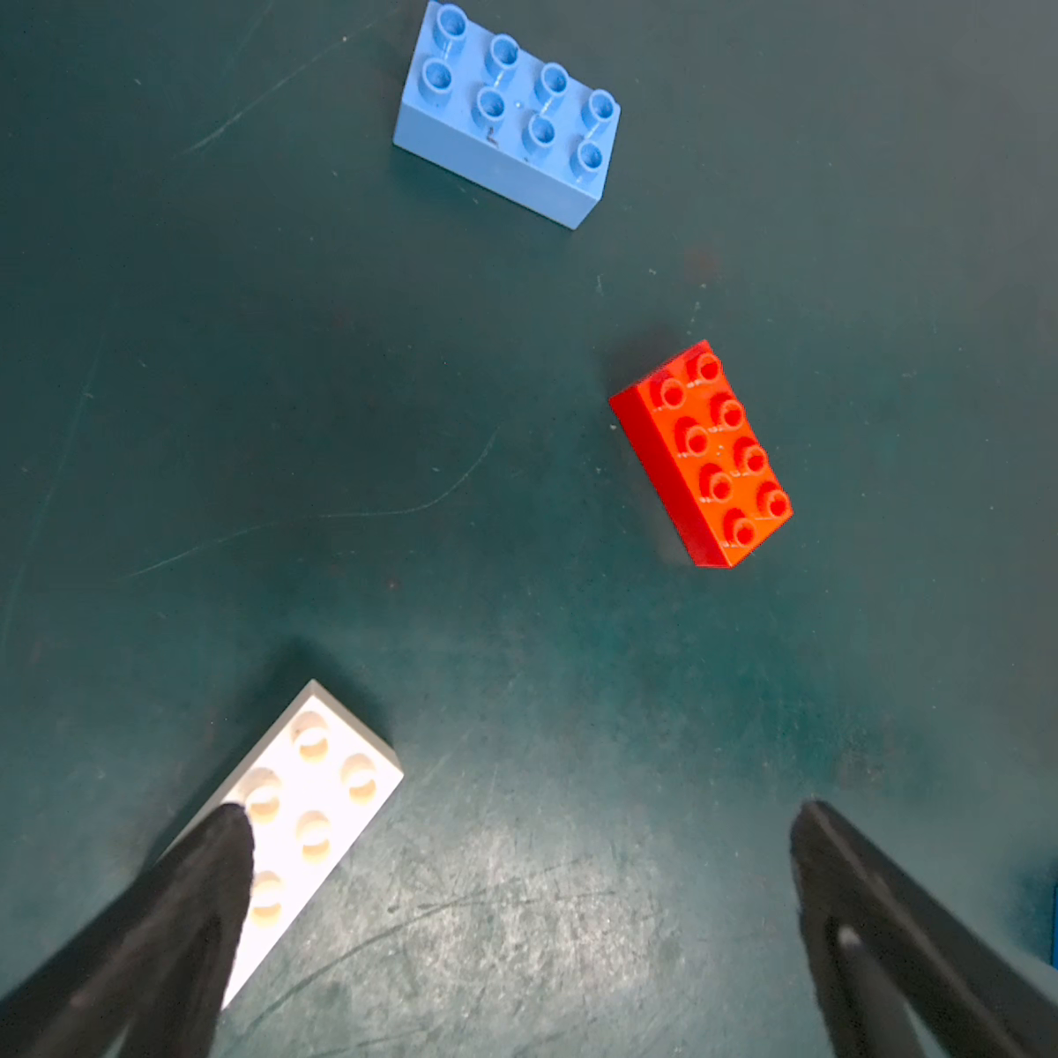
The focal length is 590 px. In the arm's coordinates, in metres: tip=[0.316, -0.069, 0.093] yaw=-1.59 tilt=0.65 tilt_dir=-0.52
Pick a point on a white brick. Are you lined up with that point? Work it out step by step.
White brick: at (324, 786)
Spot straight below the gripper: (426, 728)
Offset right in the image ≈ -0.028 m
Offset up in the image ≈ -0.007 m
Image right, in the arm's axes = (cos(yaw), sin(yaw)) = (cos(-1.59), sin(-1.59)) = (-0.019, -1.000)
Image up, in the arm's axes = (-sin(yaw), cos(yaw)) = (1.000, -0.019)
Move = offset right × image right + offset up × image up = -0.028 × (-0.019, -1.000) + (-0.007) × (1.000, -0.019) = (-0.006, 0.028) m
New position = tip + move = (0.316, -0.069) + (-0.006, 0.028) = (0.310, -0.041) m
Distance to move = √((-0.006)² + 0.028²) = 0.029 m
Lined up (within 0.02 m)? 0.029 ≥ 0.02, so no
